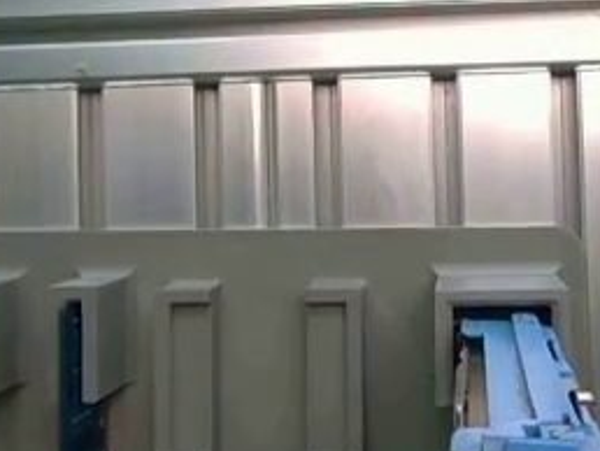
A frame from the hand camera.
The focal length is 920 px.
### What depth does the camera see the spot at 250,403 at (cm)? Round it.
31 cm

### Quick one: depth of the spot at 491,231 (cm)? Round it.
29 cm

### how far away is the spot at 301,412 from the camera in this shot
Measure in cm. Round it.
30 cm

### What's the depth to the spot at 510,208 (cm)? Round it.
30 cm

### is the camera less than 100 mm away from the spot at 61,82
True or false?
False

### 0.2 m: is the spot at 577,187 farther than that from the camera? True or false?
True

